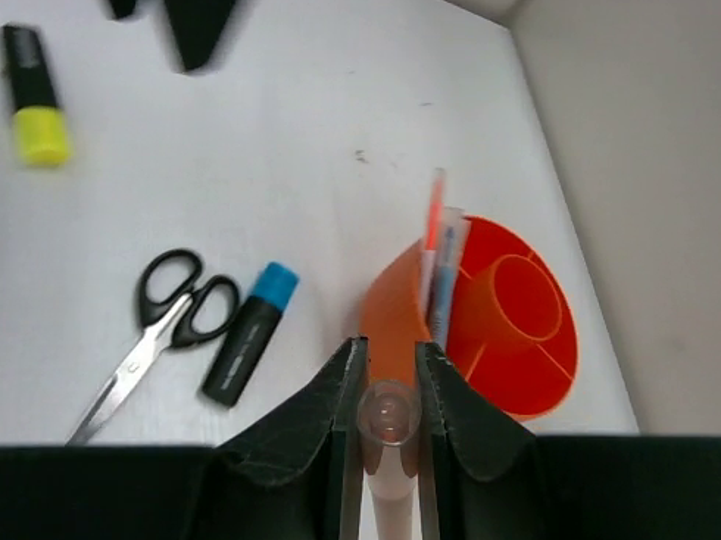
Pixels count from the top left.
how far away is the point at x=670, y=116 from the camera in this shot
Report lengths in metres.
about 0.580 metres

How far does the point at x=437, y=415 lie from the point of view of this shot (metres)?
about 0.093 metres

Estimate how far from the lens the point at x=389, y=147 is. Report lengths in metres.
about 0.557 metres

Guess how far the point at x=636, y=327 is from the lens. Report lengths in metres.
about 0.592 metres

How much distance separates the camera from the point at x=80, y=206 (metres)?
about 0.375 metres

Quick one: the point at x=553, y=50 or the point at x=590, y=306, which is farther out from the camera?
the point at x=553, y=50

